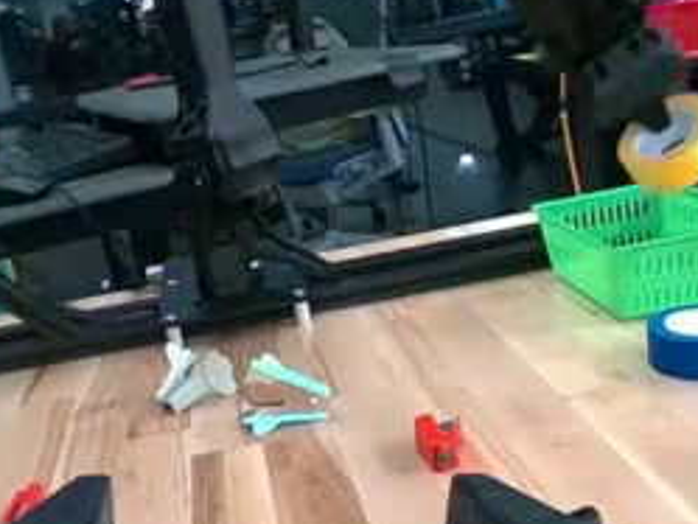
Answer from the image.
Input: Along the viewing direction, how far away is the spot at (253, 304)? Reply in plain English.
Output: That's 75.3 centimetres.
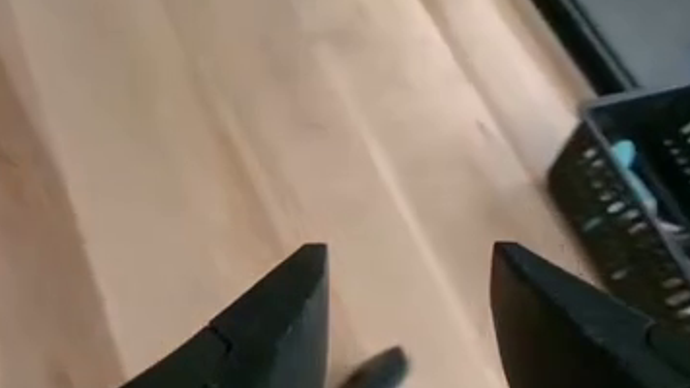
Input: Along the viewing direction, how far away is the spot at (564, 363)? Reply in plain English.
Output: That's 7.7 centimetres.
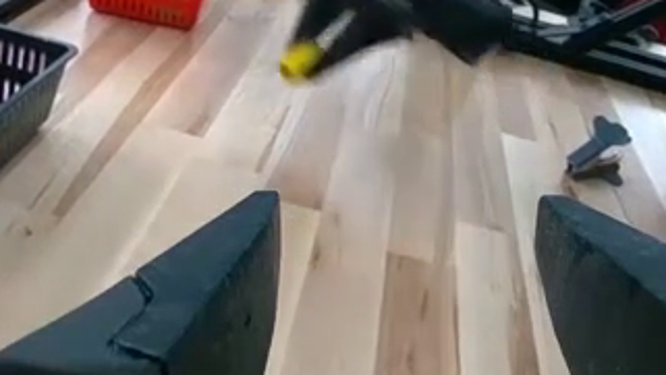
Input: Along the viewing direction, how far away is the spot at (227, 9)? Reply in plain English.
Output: That's 64.9 centimetres.
